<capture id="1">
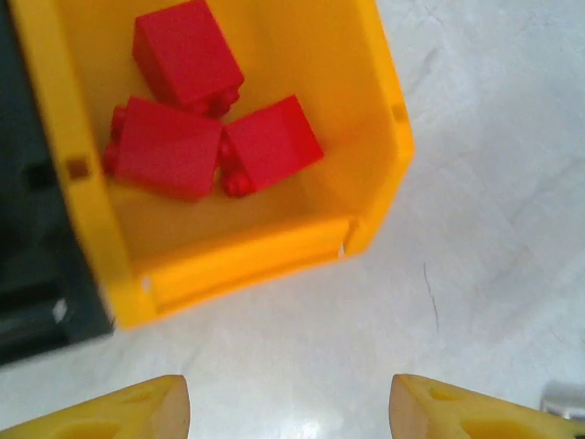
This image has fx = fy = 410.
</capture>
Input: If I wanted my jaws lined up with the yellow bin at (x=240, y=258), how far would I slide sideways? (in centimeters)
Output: left: 1.9 centimetres
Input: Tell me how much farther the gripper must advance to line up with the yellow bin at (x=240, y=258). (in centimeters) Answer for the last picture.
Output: ~7.9 centimetres
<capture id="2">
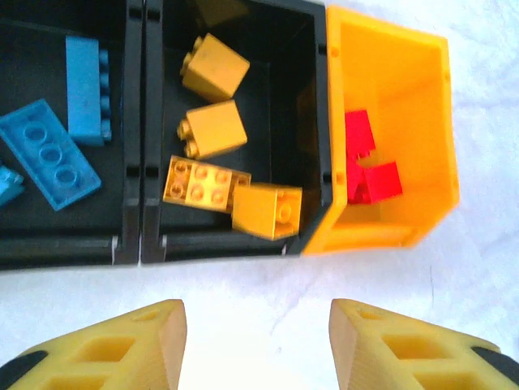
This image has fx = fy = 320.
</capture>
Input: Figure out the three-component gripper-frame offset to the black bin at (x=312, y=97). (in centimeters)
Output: right: 4.0 centimetres, then up: 3.7 centimetres, then forward: 16.0 centimetres
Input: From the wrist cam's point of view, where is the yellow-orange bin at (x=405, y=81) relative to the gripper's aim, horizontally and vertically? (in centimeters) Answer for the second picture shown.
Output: right: 14.1 centimetres, then up: 3.9 centimetres
